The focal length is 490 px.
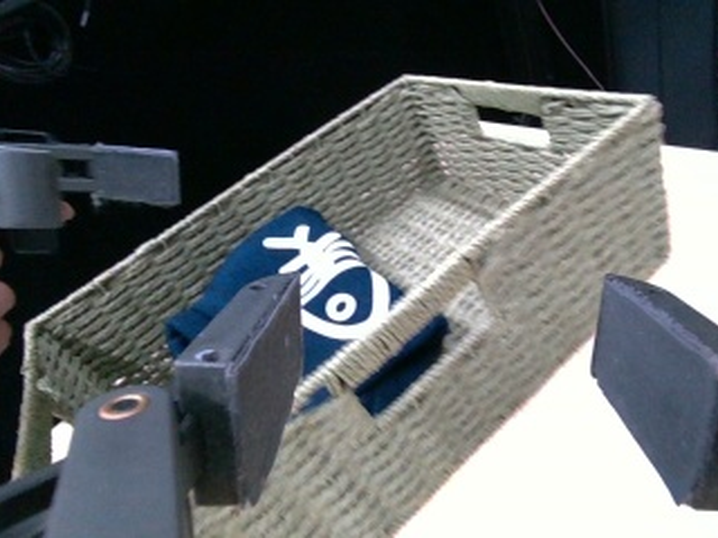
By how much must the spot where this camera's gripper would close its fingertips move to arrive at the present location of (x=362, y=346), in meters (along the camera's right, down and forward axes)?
(-0.017, 0.027, 0.103)

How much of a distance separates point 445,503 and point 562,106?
264 millimetres

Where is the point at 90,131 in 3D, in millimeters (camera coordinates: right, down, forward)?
(-500, -259, 958)

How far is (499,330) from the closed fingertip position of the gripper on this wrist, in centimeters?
15.7

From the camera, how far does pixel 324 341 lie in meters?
0.33

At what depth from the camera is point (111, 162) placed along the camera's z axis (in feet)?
0.73

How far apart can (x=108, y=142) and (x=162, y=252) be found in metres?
0.69

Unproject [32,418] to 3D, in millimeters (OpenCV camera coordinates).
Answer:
(-201, 93, 319)

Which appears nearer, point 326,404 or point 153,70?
point 326,404

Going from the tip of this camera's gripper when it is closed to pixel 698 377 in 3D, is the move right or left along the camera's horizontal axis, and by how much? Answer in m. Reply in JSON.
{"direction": "right", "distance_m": 0.030}

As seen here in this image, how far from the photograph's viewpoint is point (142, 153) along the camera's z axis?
22.0 cm

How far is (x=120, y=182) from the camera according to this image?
0.23 m

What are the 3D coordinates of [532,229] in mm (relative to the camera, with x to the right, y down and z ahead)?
(90, -20, 245)

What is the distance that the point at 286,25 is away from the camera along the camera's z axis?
103.5 centimetres

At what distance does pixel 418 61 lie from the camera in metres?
1.20

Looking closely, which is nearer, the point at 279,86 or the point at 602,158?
the point at 602,158

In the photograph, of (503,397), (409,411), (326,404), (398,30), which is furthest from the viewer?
(398,30)

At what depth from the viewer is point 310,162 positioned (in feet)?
1.47

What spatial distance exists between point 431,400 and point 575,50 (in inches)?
54.13

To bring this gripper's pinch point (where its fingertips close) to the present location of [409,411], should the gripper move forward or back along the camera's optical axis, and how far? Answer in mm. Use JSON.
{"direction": "forward", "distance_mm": 132}

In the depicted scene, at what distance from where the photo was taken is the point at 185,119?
3.334 ft

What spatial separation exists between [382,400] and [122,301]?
0.23 meters

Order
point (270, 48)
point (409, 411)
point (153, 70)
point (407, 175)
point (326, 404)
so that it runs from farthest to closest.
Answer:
point (270, 48), point (153, 70), point (407, 175), point (409, 411), point (326, 404)

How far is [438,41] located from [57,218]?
1226mm

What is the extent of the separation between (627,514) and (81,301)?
39.2 centimetres

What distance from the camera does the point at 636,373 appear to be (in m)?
0.08

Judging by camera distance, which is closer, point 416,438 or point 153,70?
point 416,438
